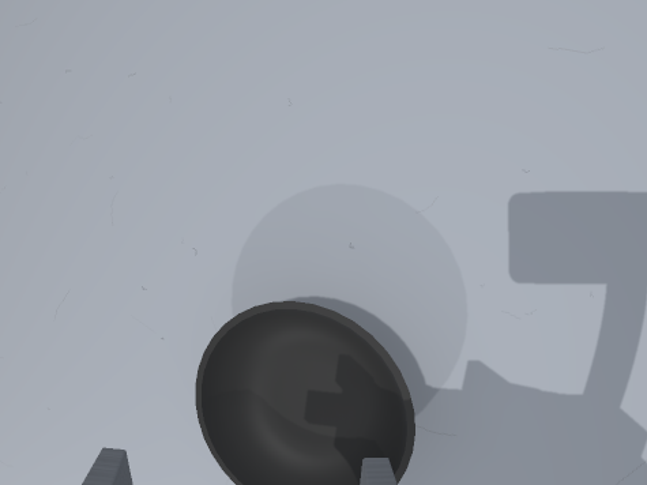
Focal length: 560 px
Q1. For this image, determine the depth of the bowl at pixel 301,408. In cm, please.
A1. 23.1 cm

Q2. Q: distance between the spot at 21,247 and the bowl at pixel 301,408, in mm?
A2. 187 mm

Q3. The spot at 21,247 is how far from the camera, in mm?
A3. 291 mm

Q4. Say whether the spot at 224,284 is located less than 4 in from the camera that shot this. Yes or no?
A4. no

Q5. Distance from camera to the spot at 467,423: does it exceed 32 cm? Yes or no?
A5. no

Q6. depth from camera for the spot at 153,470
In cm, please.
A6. 27.0 cm

